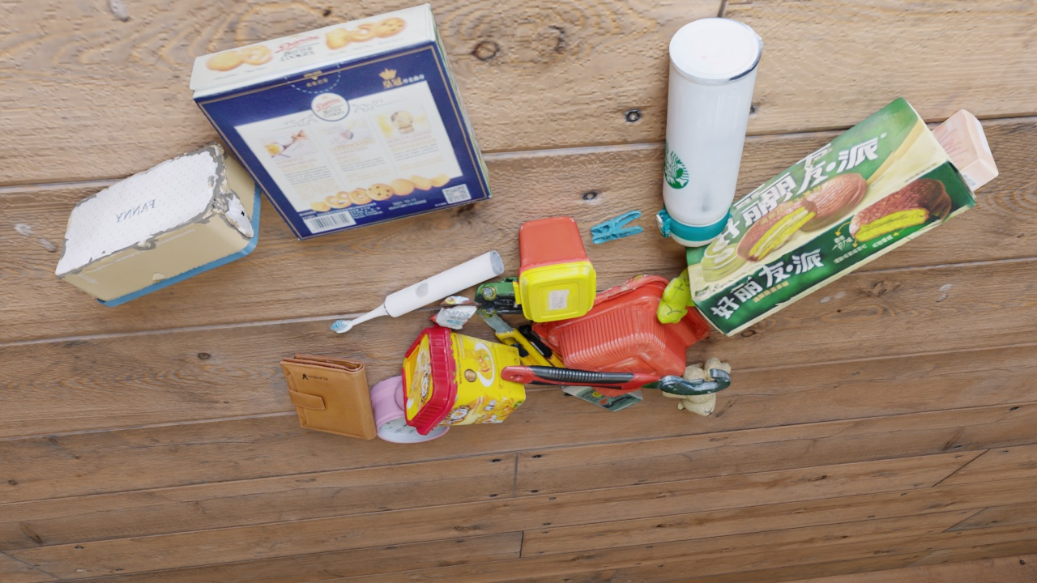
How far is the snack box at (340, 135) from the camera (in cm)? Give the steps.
Edge pixels: (222, 141), (457, 85)
True size across the view ≈ 19.2 cm
Apparent size = √((457 − 222)² + (141 − 85)²) = 242 px
Focal length ≈ 740 px
Distance = focal length × true size ÷ apparent size = 740 × 19.2 ÷ 242 = 58.7 cm
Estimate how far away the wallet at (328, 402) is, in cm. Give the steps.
Edge pixels: (281, 360), (376, 436)
True size across the view ≈ 15.4 cm
Apparent size = √((376 − 281)² + (436 − 360)²) = 122 px
Distance = focal length × true size ÷ apparent size = 740 × 15.4 ÷ 122 = 93.4 cm
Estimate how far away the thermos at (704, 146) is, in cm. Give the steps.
Edge pixels: (720, 17), (678, 243)
True size across the view ≈ 19.8 cm
Apparent size = √((720 − 678)² + (243 − 17)²) = 230 px
Distance = focal length × true size ÷ apparent size = 740 × 19.8 ÷ 230 = 63.7 cm
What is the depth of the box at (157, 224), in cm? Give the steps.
Edge pixels: (55, 270), (259, 190)
True size across the view ≈ 18.5 cm
Apparent size = √((259 − 55)² + (270 − 190)²) = 219 px
Distance = focal length × true size ÷ apparent size = 740 × 18.5 ÷ 219 = 62.5 cm
